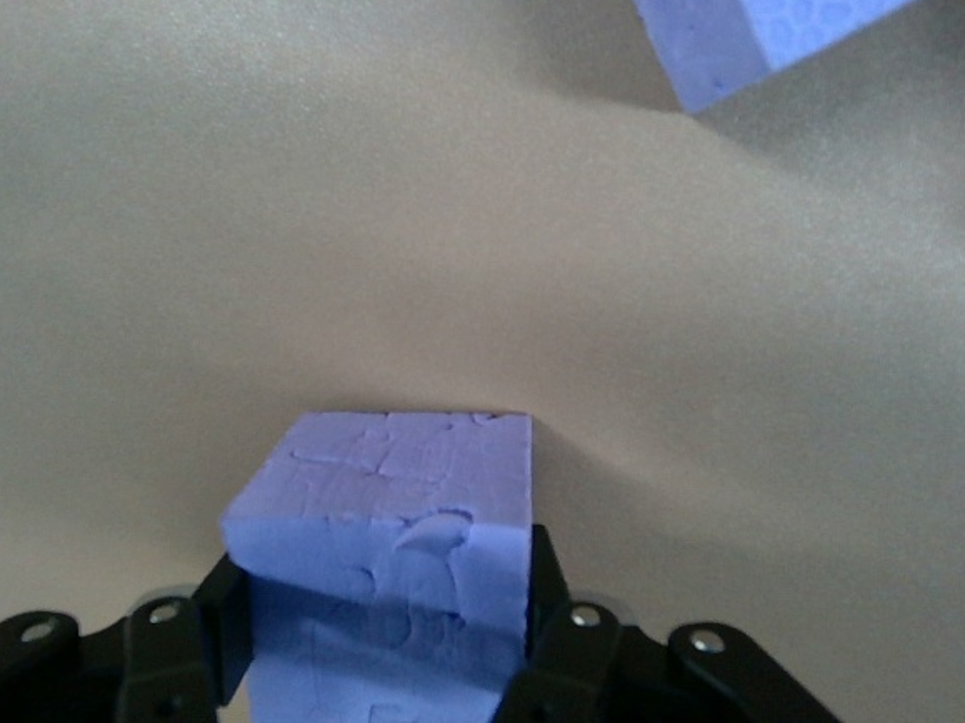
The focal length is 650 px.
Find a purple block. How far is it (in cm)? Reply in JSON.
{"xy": [382, 527], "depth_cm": 12.4}
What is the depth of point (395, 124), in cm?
16.1
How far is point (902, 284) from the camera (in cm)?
15.3
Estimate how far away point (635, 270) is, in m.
0.16
